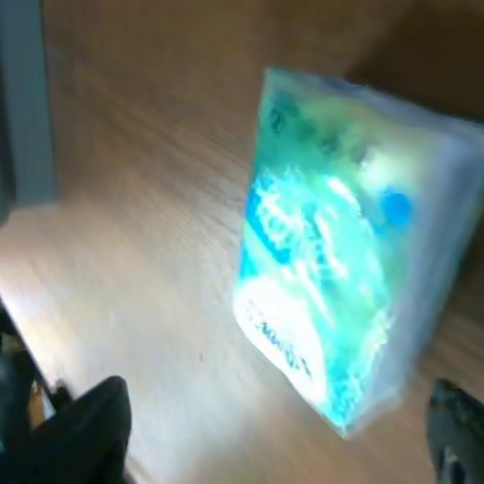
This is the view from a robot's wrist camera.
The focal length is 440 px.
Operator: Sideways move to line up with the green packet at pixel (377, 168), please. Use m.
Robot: right by 0.019
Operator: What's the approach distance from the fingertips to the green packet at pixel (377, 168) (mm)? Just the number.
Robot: 7
